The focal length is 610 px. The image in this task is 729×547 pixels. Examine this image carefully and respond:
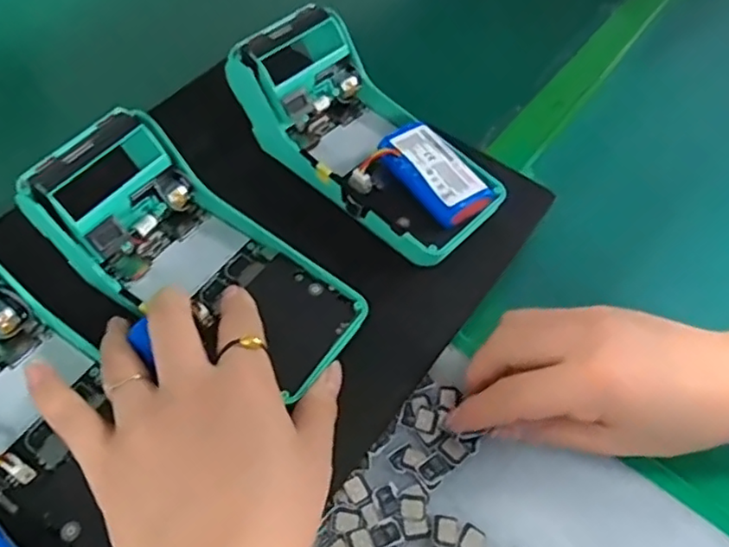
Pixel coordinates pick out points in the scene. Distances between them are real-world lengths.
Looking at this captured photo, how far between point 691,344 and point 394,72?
63.07 inches

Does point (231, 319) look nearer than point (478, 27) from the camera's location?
Yes

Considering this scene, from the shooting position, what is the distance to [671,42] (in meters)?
0.847

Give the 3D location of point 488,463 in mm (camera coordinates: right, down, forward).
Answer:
(63, 98, 311)

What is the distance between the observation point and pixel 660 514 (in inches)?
11.90

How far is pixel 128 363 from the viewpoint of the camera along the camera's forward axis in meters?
0.259

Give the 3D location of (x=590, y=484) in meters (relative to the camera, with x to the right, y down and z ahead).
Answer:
(0.114, 0.106, 0.307)

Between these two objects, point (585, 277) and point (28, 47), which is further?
point (585, 277)

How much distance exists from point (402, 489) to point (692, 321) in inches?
39.09

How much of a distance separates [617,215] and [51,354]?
989 millimetres

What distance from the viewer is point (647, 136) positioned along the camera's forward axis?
3.163 feet

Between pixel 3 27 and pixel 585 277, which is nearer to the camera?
pixel 3 27

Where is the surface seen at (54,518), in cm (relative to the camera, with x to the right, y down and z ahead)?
(-13.0, 10.3, 25.0)

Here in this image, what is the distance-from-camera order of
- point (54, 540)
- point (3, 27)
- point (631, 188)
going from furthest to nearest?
point (631, 188) > point (3, 27) > point (54, 540)

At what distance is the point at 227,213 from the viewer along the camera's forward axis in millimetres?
336

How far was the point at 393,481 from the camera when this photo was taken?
301 millimetres

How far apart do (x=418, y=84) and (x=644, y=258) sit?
0.919 m

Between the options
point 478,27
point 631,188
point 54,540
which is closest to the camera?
point 54,540

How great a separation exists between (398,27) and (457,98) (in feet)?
0.923

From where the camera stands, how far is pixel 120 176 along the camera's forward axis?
33.6 centimetres

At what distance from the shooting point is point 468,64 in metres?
1.685

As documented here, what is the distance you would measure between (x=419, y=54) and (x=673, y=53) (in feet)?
3.083

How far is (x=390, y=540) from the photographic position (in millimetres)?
287
